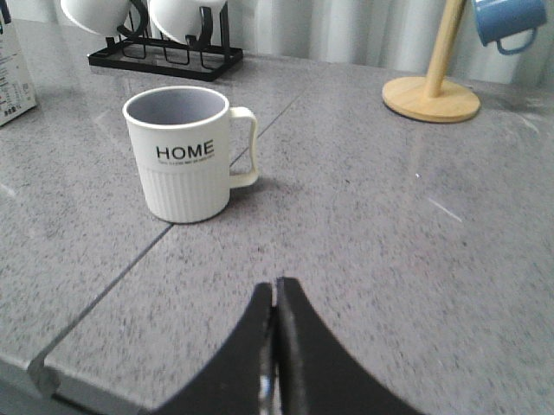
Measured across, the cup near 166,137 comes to 10.5 centimetres.
